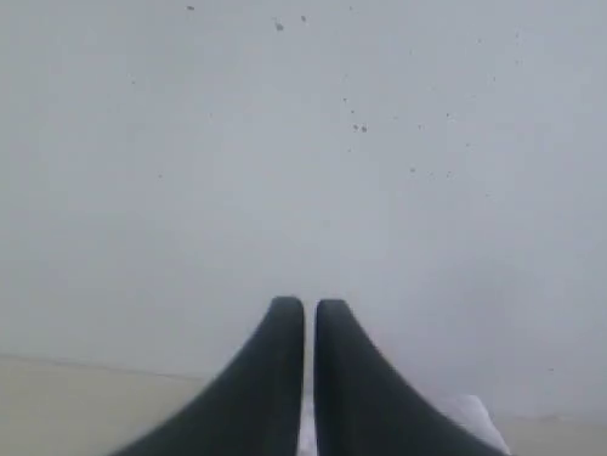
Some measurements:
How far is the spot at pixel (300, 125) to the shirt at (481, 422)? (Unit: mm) 369 mm or so.
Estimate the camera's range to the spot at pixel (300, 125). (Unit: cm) Around 62.4 cm.
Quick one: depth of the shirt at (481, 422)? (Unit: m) 0.646 m or so.
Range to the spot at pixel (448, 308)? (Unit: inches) About 27.6 in from the camera.
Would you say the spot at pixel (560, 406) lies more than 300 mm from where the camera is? Yes
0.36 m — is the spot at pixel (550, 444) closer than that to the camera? No
